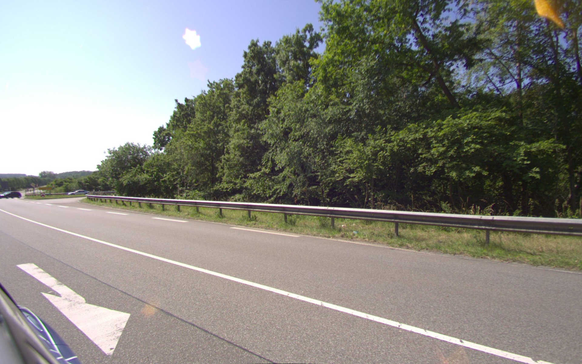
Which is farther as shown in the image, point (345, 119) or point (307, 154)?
point (307, 154)

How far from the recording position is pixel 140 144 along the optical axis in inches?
1979

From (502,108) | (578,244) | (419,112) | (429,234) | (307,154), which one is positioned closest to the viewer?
(578,244)

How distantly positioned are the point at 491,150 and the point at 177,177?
1601 inches

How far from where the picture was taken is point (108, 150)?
50.5 metres

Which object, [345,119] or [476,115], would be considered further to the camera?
[345,119]

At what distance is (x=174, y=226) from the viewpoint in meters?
11.6

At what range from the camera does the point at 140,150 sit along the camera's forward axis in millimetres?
49643

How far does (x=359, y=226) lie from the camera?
35.2 feet

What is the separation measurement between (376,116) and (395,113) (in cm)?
93

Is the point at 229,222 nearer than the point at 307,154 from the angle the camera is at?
Yes

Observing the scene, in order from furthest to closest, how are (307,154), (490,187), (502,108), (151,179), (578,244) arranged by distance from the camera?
(151,179)
(307,154)
(490,187)
(502,108)
(578,244)

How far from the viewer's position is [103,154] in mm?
50715

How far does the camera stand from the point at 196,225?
11362mm

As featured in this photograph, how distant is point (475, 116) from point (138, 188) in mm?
47549

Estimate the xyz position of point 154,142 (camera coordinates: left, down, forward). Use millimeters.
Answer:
(26052, -7333, 59782)

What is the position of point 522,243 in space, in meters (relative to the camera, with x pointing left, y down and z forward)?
(-5.34, 1.37, 6.85)

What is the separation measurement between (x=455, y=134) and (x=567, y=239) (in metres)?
4.25

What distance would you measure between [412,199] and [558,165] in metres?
4.85

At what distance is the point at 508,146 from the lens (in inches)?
407

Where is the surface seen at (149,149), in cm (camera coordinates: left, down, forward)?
(2385, -531, 5252)

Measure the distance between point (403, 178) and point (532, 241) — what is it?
8656 millimetres

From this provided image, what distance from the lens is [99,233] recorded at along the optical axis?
975cm
